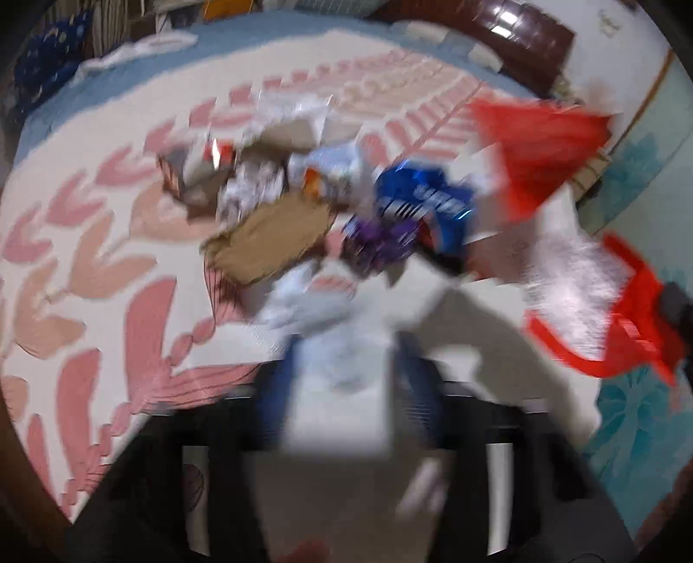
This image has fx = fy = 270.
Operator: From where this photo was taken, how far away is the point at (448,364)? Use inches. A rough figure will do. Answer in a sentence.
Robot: Along the camera's viewing axis, the point at (448,364) is 6 inches out.
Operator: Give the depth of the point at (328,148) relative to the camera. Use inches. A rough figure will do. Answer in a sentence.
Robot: Looking through the camera, the point at (328,148) is about 8 inches away.
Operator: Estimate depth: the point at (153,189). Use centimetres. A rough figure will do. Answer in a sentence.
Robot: The camera is separated from the point at (153,189) by 19 centimetres.
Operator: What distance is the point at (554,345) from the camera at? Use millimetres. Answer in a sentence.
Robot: From the lens, the point at (554,345) is about 94 millimetres away.
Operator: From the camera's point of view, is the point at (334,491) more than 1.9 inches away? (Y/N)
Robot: Y.
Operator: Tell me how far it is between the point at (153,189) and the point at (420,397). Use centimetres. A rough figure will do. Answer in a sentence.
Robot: The segment joining the point at (153,189) and the point at (420,397) has a length of 27 centimetres.
